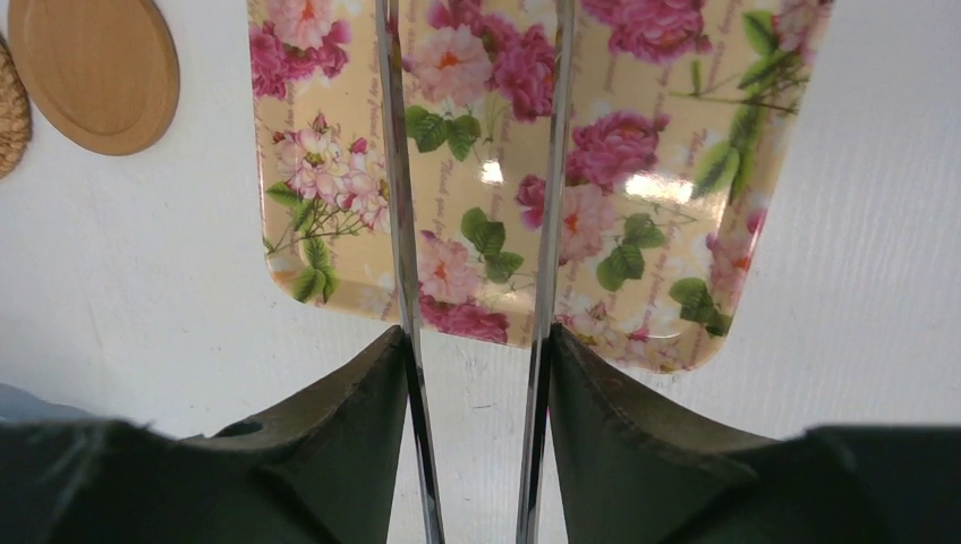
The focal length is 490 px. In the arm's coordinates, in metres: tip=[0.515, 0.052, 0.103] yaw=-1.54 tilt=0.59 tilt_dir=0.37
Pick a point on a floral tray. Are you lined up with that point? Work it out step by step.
Floral tray: pixel (691, 67)
Spot straight below the gripper: (516, 259)
Gap right in the image ≈ 0.066 m
Gap up in the image ≈ 0.081 m
Image right, in the arm's axes = (cos(yaw), sin(yaw)) = (cos(-1.54), sin(-1.54)) = (0.031, -1.000)
Image up, in the arm's axes = (-sin(yaw), cos(yaw)) = (1.000, 0.031)
Move = gap right * image right + gap up * image up = 0.066 * (0.031, -1.000) + 0.081 * (1.000, 0.031) = (0.083, -0.063) m
Target = tip + move = (0.515, 0.052) + (0.083, -0.063) = (0.598, -0.011) m
Distance to move = sqrt(0.083^2 + (-0.063)^2) = 0.104 m
Lined up (within 0.02 m)? 0.104 >= 0.02, so no
